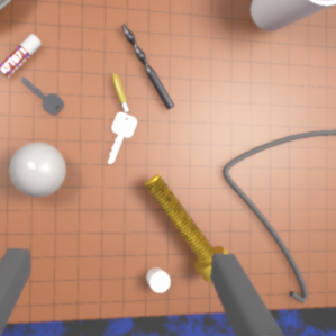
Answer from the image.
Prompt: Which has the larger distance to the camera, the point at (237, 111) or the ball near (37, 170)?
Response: point at (237, 111)

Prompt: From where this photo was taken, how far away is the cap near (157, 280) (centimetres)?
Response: 38.1

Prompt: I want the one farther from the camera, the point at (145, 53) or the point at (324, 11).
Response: point at (324, 11)

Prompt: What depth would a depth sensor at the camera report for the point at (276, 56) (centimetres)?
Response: 44.7

